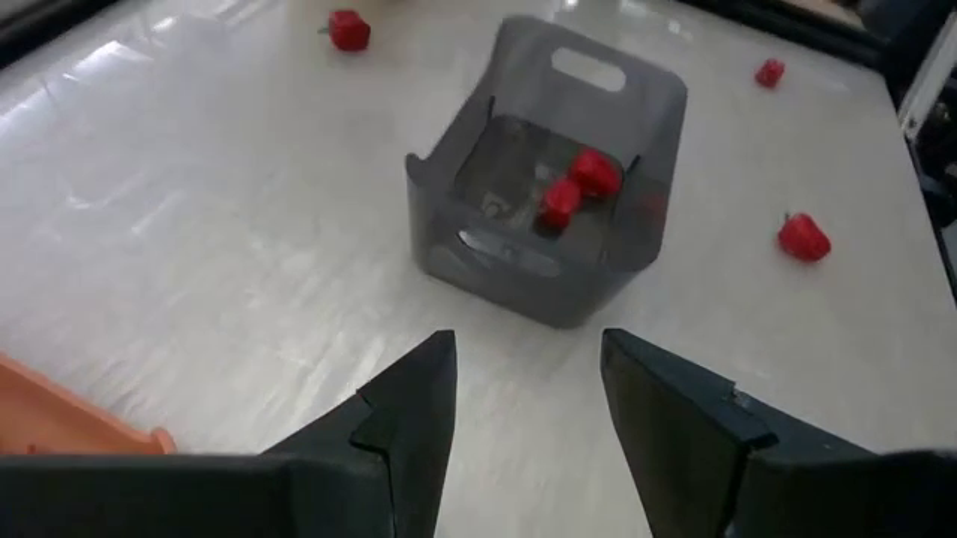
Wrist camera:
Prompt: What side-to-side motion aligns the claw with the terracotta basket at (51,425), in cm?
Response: 20.4 centimetres to the left.

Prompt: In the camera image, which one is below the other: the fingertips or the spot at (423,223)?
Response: The fingertips.

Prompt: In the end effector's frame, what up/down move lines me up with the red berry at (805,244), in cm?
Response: 4.7 centimetres down.

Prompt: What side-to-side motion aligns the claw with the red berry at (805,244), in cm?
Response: 23.3 centimetres to the right.

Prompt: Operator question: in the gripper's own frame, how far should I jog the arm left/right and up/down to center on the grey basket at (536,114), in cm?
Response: 3.2 centimetres to the right, then 4.4 centimetres up.

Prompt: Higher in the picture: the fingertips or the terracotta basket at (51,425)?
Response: The fingertips.

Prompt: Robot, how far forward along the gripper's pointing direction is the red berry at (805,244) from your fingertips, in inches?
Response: 10.0 inches.

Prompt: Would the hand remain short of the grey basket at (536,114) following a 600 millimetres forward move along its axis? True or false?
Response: False.

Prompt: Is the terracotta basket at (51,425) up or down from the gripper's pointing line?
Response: Down.

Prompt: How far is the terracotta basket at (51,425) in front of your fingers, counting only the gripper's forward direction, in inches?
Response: 3.2 inches.

